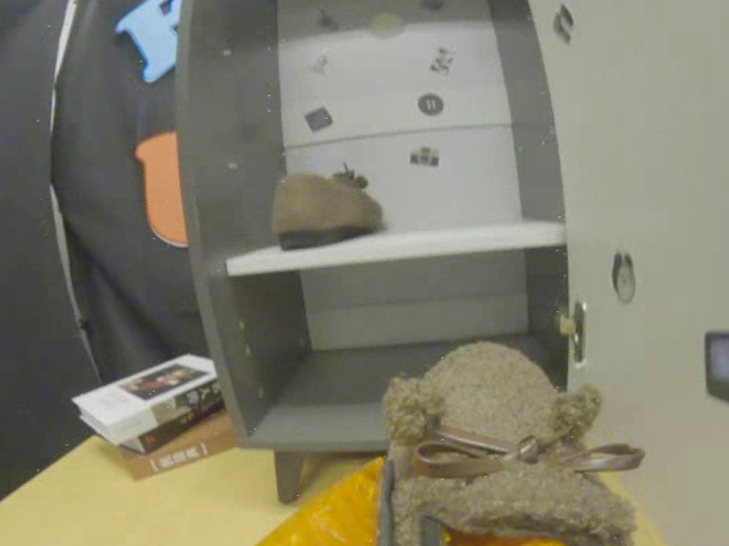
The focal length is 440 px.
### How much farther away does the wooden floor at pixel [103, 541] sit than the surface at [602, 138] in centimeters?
About 8.0 centimetres.

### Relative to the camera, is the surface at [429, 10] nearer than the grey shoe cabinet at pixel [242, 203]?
No.

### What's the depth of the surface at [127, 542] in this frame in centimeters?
About 36.6 centimetres.

